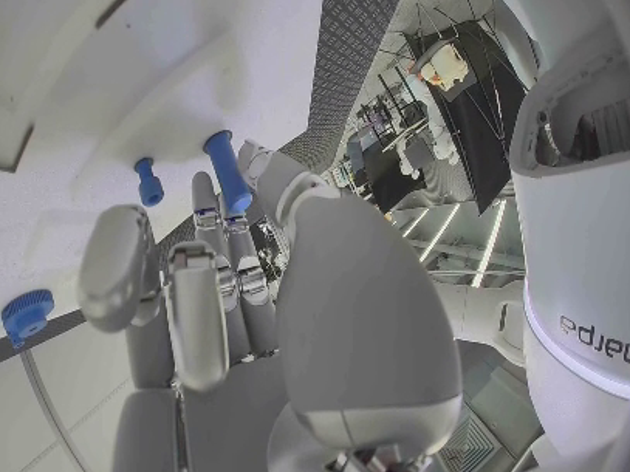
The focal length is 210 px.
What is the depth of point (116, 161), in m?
0.09
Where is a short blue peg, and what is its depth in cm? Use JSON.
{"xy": [150, 181], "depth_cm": 9.6}
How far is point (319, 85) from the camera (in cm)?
17.2
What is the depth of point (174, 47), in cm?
6.0
